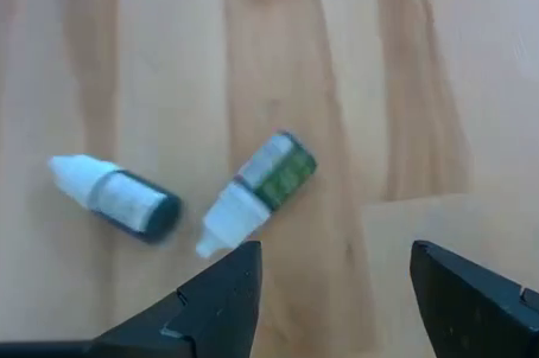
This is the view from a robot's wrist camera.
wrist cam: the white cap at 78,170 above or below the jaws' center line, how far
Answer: Up 1.9 cm.
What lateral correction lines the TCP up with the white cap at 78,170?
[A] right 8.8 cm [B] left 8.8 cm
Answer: [B] left 8.8 cm
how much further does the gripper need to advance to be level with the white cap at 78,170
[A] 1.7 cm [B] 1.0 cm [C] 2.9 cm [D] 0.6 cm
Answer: [C] 2.9 cm
